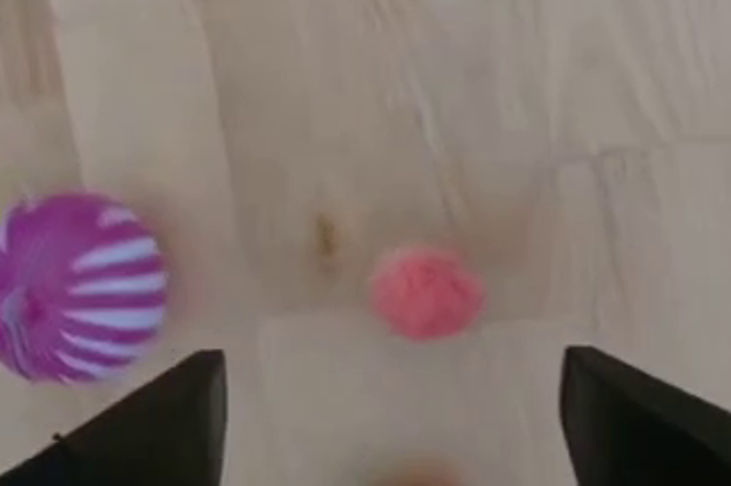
**If the robot visits the small pink round toy fruit at (67, 284) first and then the pink ball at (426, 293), which way does it travel between them, right or left?**
right

**Would pulling the small pink round toy fruit at (67, 284) toward the pink ball mean dragging it to the right in the image?**
yes

